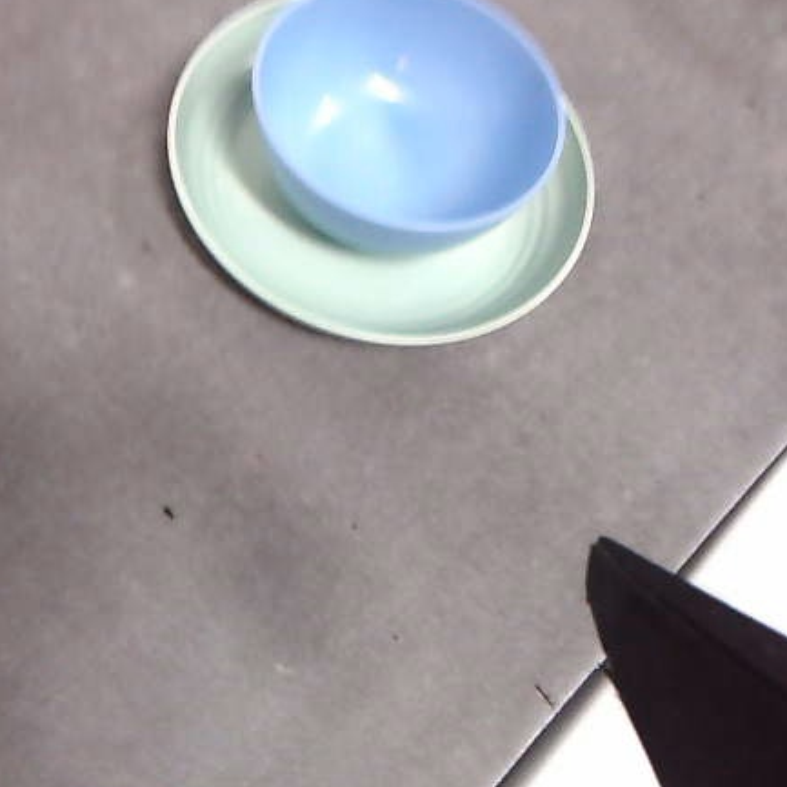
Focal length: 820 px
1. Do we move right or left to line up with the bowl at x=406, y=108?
Right.
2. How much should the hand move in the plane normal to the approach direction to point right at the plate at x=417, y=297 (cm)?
Right 5.8 cm, down 3.0 cm.
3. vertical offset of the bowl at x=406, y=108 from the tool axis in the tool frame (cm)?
Up 4.8 cm.
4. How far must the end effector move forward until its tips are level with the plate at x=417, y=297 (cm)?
Roughly 25.7 cm.
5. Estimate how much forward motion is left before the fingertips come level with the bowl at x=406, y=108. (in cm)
Roughly 33.0 cm.
